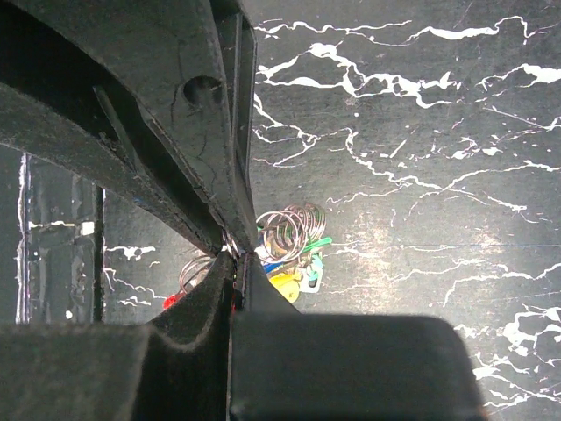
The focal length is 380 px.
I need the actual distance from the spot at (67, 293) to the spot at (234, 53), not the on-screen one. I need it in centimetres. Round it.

Approximately 28 centimetres.

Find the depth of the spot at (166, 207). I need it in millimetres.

Approximately 110 millimetres.

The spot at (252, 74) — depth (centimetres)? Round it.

Approximately 14 centimetres.

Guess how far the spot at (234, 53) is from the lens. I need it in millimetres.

Approximately 114 millimetres.

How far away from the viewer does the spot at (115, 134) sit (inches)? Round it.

Approximately 3 inches.

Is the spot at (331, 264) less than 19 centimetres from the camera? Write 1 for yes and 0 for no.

0

